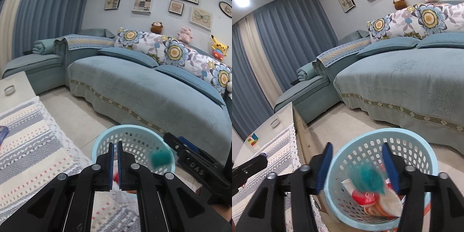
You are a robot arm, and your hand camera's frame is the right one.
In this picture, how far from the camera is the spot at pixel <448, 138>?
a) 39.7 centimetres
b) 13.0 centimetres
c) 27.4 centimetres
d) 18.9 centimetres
a
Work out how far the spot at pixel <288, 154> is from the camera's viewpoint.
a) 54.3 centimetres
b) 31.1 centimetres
b
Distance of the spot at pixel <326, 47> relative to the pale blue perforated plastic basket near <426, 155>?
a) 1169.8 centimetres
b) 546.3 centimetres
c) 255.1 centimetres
c
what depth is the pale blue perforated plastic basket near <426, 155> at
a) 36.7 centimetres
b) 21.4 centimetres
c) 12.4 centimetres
b
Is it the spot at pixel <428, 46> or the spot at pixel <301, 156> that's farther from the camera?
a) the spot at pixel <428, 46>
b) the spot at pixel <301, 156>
a
